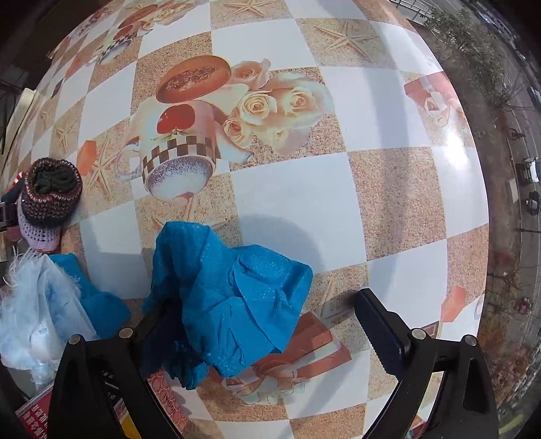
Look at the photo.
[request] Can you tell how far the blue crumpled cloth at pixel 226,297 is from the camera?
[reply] 78 millimeters
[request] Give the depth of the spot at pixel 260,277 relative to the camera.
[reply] 89 millimeters
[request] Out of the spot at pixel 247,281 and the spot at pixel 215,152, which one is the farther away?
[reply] The spot at pixel 215,152
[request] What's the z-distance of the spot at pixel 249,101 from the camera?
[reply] 109 millimeters
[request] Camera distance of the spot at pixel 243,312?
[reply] 79 millimeters
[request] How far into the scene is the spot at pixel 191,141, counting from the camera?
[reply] 110 millimeters
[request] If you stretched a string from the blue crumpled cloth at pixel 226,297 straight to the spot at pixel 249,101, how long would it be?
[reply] 106 millimeters
